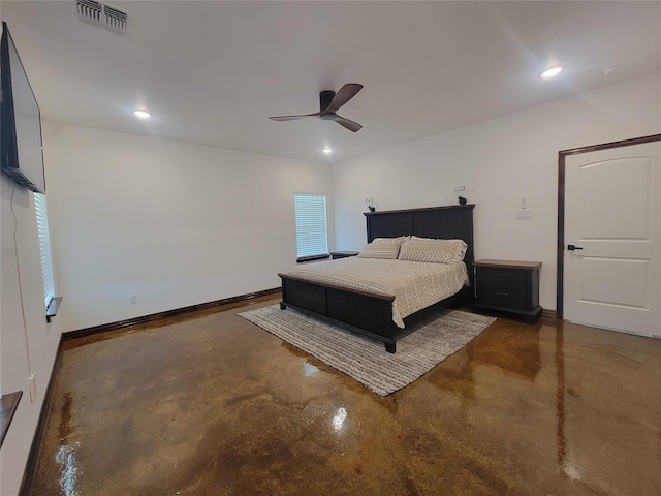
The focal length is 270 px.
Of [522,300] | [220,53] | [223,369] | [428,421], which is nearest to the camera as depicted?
[428,421]

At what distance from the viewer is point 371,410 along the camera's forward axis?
1876 mm

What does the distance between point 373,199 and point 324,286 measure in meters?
2.65

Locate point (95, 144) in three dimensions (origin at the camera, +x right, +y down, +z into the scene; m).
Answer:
(-2.99, -1.32, 3.49)

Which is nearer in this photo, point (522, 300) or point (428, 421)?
point (428, 421)

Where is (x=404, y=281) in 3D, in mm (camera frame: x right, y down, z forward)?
(770, 350, 2859)

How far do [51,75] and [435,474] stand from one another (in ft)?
13.0

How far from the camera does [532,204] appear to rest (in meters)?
3.47

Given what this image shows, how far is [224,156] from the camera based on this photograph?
4.62 m

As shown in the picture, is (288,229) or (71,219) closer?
(71,219)

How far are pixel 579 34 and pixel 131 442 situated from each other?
4158 mm

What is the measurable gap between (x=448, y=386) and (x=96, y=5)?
11.2 ft

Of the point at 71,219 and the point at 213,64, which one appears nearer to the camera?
the point at 213,64

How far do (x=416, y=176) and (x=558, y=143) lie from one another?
1868mm

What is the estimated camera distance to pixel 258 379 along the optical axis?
2332 mm

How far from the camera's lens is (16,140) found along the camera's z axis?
4.85 feet

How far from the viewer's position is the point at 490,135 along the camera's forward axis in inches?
148

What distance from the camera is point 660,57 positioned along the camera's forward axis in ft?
7.86

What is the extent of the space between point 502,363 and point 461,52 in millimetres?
2636

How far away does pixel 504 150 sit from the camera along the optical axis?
3658 mm

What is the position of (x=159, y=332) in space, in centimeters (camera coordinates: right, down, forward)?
(-218, 107, 349)

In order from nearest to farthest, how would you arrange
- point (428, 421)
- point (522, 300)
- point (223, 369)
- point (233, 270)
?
point (428, 421)
point (223, 369)
point (522, 300)
point (233, 270)

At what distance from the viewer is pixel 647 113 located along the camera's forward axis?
272 cm
